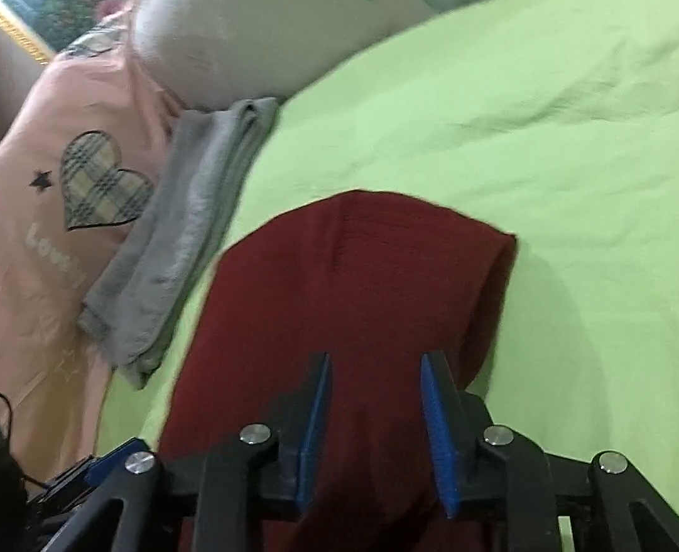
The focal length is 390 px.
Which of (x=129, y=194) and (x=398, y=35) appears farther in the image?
(x=129, y=194)

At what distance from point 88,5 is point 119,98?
1.919 ft

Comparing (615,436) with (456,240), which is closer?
(615,436)

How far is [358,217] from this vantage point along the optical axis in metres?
0.251

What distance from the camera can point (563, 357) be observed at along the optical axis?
167 millimetres

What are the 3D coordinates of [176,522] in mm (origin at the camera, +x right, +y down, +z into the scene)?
(-37, 54, 68)

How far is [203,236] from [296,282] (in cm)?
35.4

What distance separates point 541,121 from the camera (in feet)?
0.793

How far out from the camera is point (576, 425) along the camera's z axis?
0.145m

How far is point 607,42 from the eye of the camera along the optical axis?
20.8cm

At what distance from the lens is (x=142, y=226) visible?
2.232 ft

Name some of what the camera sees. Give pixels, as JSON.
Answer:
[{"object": "pink cover", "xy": [2, 288]}]

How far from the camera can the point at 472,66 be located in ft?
1.018

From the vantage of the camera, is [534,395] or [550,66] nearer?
[534,395]

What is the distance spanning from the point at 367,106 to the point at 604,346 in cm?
35.4

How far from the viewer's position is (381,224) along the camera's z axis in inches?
9.44

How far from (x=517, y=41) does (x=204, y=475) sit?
0.380 meters

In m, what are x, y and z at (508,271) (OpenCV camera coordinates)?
(0.099, -0.002, 0.212)
